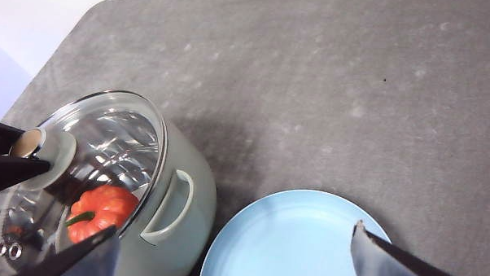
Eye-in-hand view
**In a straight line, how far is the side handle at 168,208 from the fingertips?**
Around 0.223 meters, I'd say.

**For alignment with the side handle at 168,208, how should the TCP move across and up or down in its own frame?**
It's 0.063 meters to the left and 0.092 meters down.

